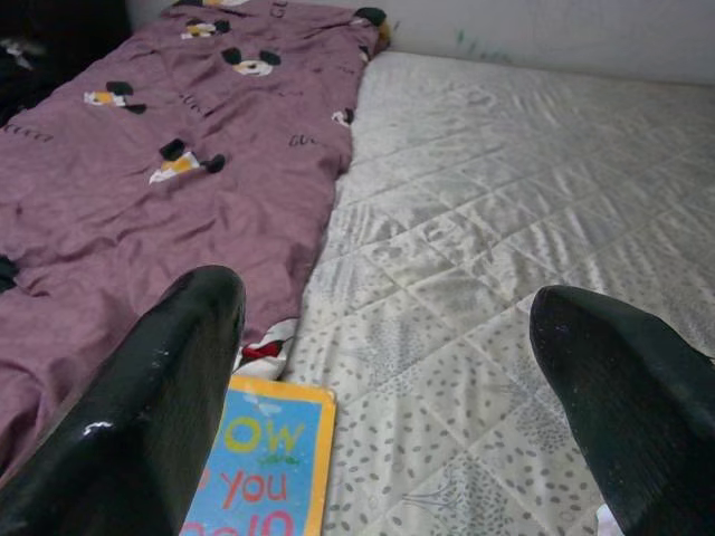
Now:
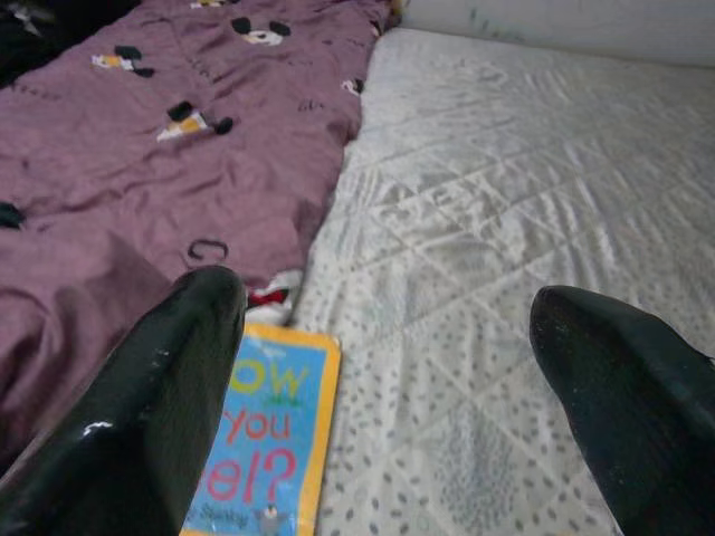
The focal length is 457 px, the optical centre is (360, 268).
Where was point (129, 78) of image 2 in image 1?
[121, 115]
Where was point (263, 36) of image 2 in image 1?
[253, 66]
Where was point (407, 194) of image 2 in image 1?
[399, 230]
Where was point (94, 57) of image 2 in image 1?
[86, 94]
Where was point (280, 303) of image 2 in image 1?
[275, 356]
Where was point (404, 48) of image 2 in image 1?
[394, 73]
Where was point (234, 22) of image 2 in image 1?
[224, 53]
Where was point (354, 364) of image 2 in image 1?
[349, 416]
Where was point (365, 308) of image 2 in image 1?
[360, 355]
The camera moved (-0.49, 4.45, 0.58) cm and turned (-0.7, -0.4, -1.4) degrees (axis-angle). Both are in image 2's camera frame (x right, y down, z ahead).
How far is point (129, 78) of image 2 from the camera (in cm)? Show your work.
In image 1: (121, 115)
Lens distortion: small
Corrected for the turn = (121, 115) rotated by (0.7, 0.4, 1.4) degrees = (128, 104)
Parallax in y = 104 − 78 = 26 px
Pixels from centre = 104 − 268 = -164 px
Depth = (focal length × move down − pixels from centre × move ahead) / parallax = (457 × 4.45 − (-164) × 0.58) / 26 = (2033.65 − (-95.12)) / 26 = 2128.77 / 26 = 81.9 cm
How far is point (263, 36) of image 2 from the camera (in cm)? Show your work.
In image 1: (253, 66)
Lens distortion: small
Corrected for the turn = (253, 66) rotated by (0.7, 0.4, 1.4) degrees = (261, 57)
Parallax in y = 57 − 36 = 21 px
Pixels from centre = 57 − 268 = -211 px
Depth = (focal length × move down − pixels from centre × move ahead) / parallax = (457 × 4.45 − (-211) × 0.58) / 21 = (2033.65 − (-122.38)) / 21 = 2156.03 / 21 = 102.7 cm
